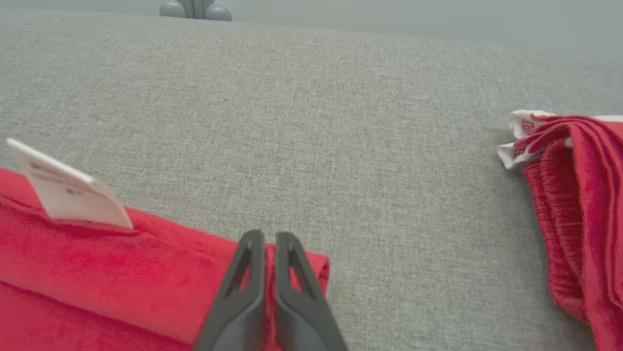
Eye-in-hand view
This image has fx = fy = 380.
Input: Depth to the spot at pixel 367,145, please. [millimeters]
Output: 223 mm
Input: Depth to the spot at pixel 259,208, please. [millimeters]
Output: 185 mm
Input: Depth to the spot at pixel 615,310, please. [millimeters]
Output: 145 mm
Input: Depth to the spot at pixel 283,98, please. [millimeters]
Output: 244 mm
Input: Depth to the spot at pixel 128,327, please. [millimeters]
Output: 137 mm
Input: Depth to the spot at pixel 278,108, please. [millimeters]
Output: 235 mm
Input: What's the distance from my viewpoint to the spot at pixel 206,24? [millimeters]
Output: 315 mm
